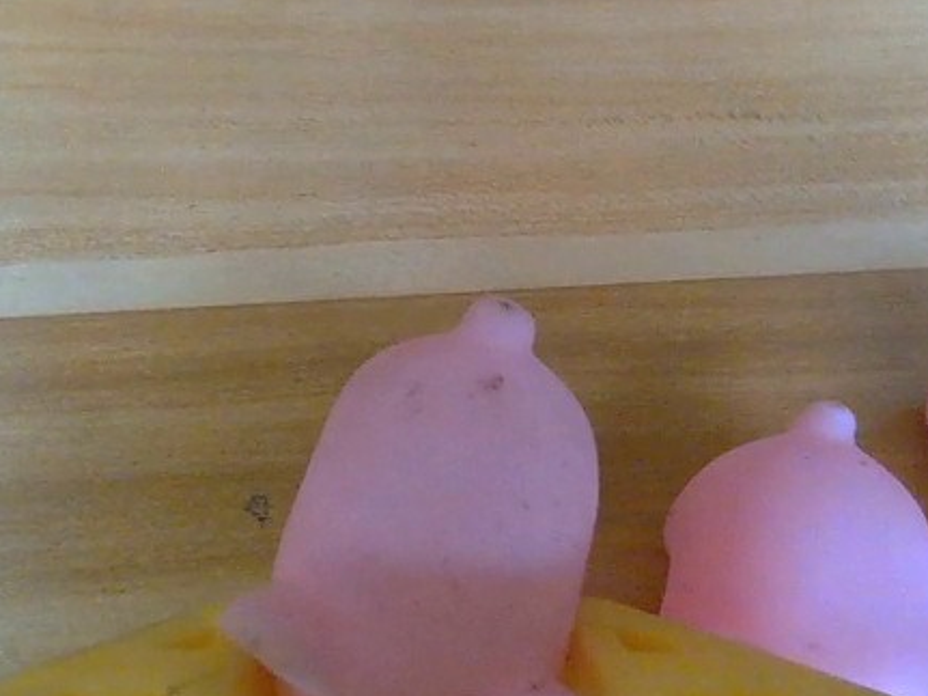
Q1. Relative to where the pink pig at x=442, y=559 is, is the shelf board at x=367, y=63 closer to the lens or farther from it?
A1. farther

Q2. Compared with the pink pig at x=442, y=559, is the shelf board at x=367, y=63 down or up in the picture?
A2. up

